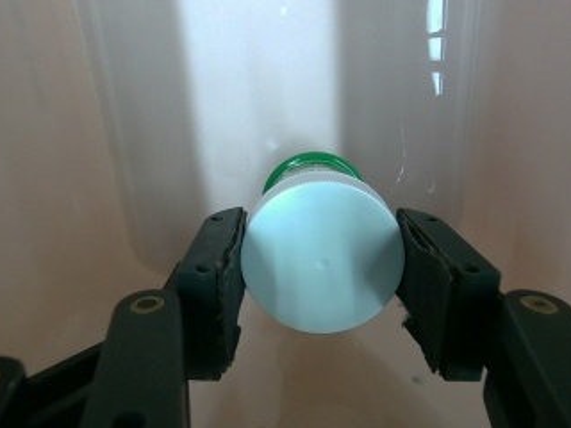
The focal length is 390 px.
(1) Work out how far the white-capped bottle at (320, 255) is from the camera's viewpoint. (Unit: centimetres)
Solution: 9 centimeters
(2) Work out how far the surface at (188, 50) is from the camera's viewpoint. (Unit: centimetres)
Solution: 14 centimeters
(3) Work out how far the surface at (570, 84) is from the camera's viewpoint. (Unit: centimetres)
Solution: 15 centimeters
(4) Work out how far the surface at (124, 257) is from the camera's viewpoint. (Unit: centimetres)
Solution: 17 centimeters
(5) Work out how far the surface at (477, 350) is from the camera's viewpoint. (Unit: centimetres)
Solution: 7 centimeters
